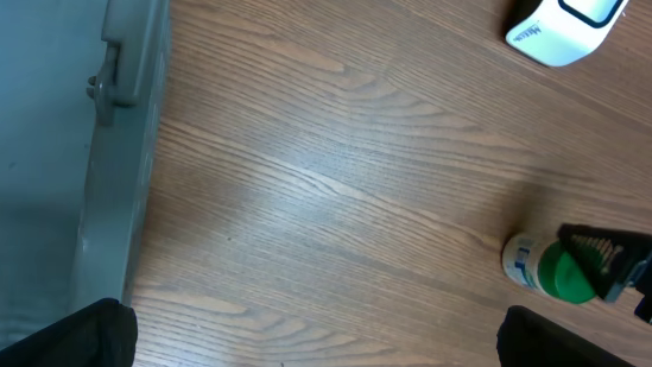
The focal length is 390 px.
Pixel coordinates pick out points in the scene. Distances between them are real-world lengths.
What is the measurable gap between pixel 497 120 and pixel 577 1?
144 mm

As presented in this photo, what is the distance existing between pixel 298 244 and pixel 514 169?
0.285 metres

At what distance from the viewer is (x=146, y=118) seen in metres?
0.130

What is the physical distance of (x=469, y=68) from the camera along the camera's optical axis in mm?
464

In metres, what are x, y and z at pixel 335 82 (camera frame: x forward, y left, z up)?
(0.425, -0.010, 0.111)

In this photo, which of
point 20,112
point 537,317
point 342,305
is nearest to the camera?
point 537,317

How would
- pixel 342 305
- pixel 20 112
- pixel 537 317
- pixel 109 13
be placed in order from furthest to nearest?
1. pixel 342 305
2. pixel 20 112
3. pixel 109 13
4. pixel 537 317

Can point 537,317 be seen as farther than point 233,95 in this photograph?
No

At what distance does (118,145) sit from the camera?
127 millimetres

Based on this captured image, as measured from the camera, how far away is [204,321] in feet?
1.318

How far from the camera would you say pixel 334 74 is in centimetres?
42.4

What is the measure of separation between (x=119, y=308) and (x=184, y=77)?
0.339 metres

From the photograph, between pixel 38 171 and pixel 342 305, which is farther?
pixel 342 305

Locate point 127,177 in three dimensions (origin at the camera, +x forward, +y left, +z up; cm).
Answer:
(12.8, 6.7, 0.2)

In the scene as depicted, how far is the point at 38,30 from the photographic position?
34.7 centimetres

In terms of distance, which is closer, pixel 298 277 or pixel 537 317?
pixel 537 317

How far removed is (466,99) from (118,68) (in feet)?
1.384

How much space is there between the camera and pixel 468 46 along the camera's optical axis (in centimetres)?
46.3

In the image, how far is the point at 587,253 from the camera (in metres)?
0.357

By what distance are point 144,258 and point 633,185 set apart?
2.049 ft

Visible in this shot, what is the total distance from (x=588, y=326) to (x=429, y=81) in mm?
396

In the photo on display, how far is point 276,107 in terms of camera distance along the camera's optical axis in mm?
411

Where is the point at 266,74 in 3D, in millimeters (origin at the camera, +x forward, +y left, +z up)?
(407, 63, 116)
